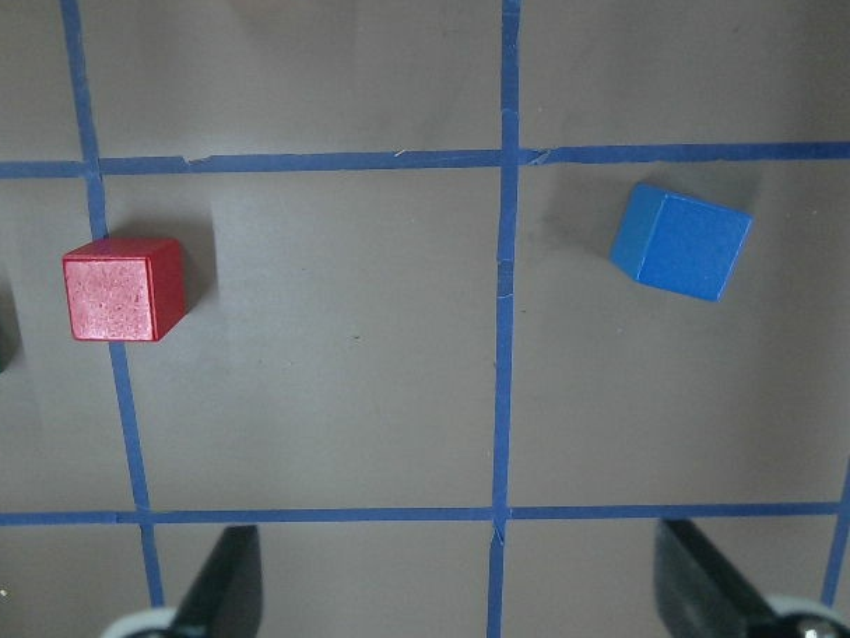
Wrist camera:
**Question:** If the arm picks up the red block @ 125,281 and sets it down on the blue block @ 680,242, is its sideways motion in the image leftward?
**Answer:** no

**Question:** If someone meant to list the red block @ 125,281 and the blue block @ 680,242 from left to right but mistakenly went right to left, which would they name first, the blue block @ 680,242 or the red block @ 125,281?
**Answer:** the blue block

